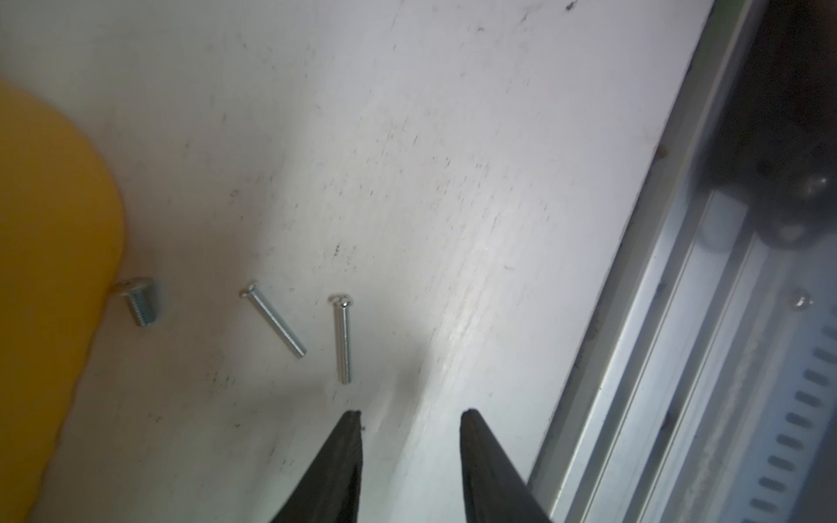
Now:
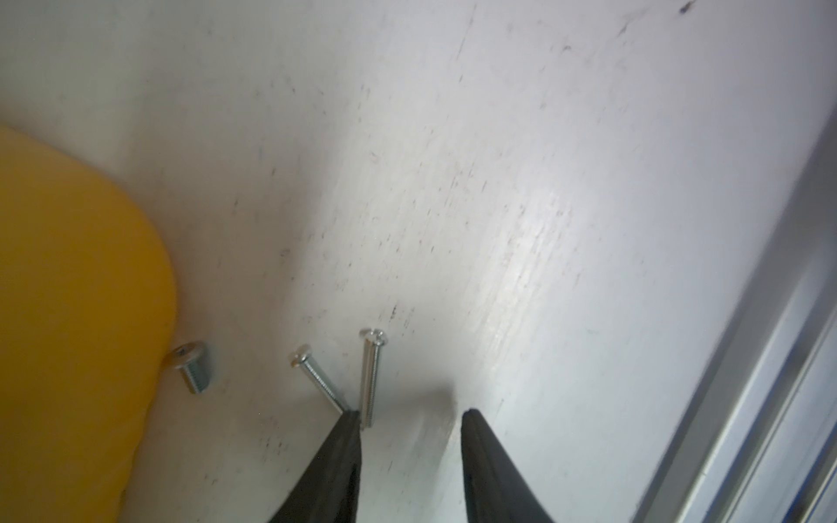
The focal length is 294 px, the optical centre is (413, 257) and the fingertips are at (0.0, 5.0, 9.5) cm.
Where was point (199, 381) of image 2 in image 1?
[145, 314]
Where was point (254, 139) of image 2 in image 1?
[206, 87]
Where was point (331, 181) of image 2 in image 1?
[280, 129]
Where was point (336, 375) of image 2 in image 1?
[284, 309]
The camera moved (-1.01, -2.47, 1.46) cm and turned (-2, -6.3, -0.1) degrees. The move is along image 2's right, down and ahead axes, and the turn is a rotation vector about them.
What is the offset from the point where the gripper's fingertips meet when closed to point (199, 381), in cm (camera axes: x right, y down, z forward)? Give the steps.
Same point in image 1: (145, 314)
Lens distortion: small
With the camera's turn undone = (145, 314) rotated by (2, 6.3, 0.1) degrees = (200, 299)
Disparity in y = 299 - 381 = -82 px
Pixels from centre = 299 - 257 = 42 px
Depth = (focal length · move down - pixels from centre · move ahead) / disparity = (294 · (-2.47) - 42 · 1.46) / (-82) = (-726.18 - 61.32) / (-82) = -787.5 / (-82) = 9.6 cm
Right of the camera ≈ -7.0 cm
Down from the camera ≈ 3.8 cm
From the fingertips = (right, down, depth) - fingertips = (-7.0, 3.8, 9.6) - (0.0, 5.0, 9.5) = (-7.0, -1.2, 0.1) cm
Between the fingers? no
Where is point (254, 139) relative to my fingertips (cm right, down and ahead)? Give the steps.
Same point in image 1: (206, 87)
Lens distortion: small
With the camera's turn undone = (206, 87) rotated by (2, 6.3, 0.1) degrees = (248, 85)
Disparity in y = 85 - 139 = -54 px
Pixels from centre = 85 - 257 = -172 px
Depth = (focal length · move down - pixels from centre · move ahead) / disparity = (294 · (-2.47) - (-172) · 1.46) / (-54) = (-726.18 - (-251.12)) / (-54) = -475.06 / (-54) = 8.8 cm
Right of the camera ≈ -4.8 cm
Down from the camera ≈ -3.3 cm
From the fingertips = (right, down, depth) - fingertips = (-4.8, -3.3, 8.8) - (0.0, 5.0, 9.5) = (-4.8, -8.3, -0.7) cm
Between the fingers? no
